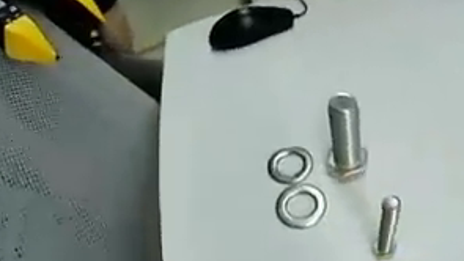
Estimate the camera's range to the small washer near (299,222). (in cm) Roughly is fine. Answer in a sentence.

It's about 23 centimetres away.

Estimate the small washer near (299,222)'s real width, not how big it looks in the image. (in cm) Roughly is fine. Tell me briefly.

Approximately 4 centimetres.

